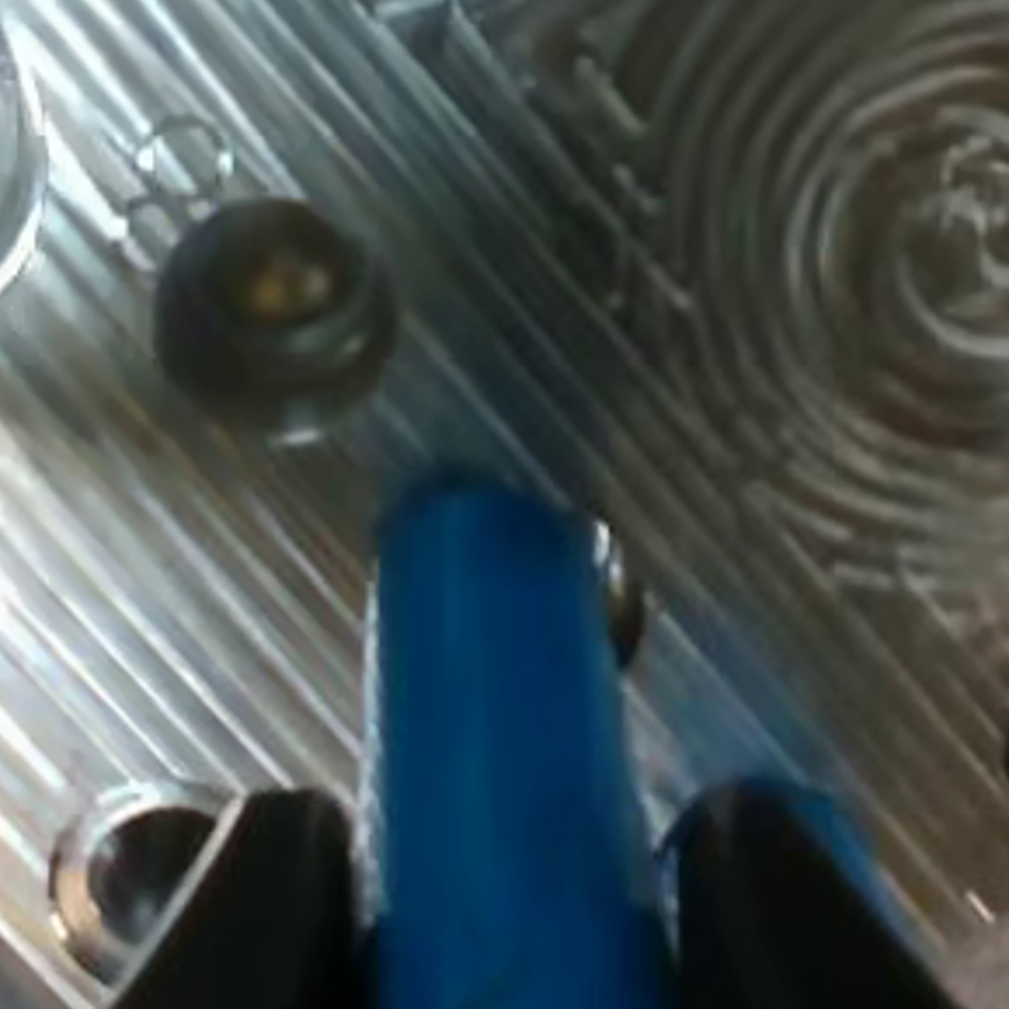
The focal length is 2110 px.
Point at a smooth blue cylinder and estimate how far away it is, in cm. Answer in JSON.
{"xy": [523, 962], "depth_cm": 9.9}
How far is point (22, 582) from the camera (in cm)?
16.4
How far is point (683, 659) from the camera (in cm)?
16.7
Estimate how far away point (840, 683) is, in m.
0.17
